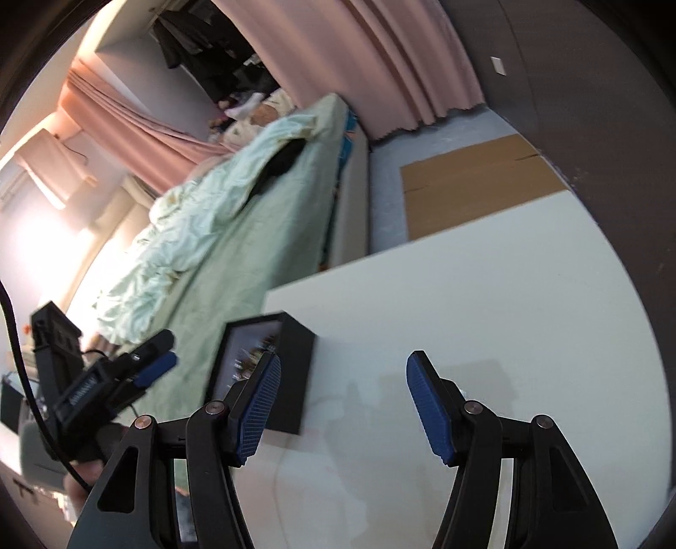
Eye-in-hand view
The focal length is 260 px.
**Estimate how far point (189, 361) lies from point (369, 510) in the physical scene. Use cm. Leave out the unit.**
40.9

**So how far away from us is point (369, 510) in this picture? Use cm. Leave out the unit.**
15.5

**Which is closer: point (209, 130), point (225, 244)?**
point (225, 244)

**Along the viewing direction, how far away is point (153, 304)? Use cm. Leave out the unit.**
76.8

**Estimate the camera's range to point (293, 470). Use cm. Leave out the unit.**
21.0

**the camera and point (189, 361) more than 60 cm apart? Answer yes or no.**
no

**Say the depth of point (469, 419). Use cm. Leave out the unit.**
6.8

